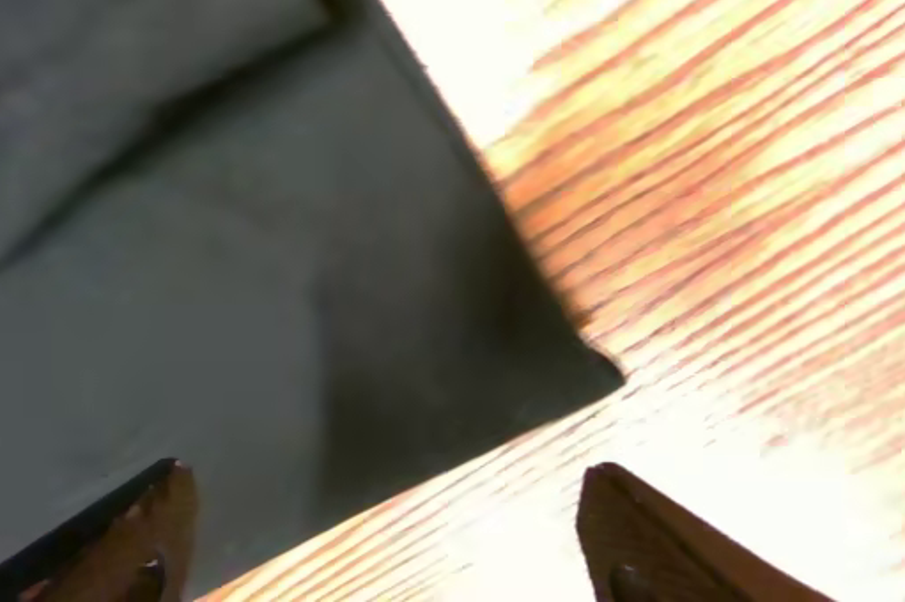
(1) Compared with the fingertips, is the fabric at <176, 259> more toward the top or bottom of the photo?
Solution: The fabric at <176, 259> is nearer the top of the photo than the fingertips.
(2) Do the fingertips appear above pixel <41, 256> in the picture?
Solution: No.
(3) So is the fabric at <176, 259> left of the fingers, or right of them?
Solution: Left, that's it.
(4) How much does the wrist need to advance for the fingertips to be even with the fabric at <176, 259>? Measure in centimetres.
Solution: Around 7.7 cm forward.
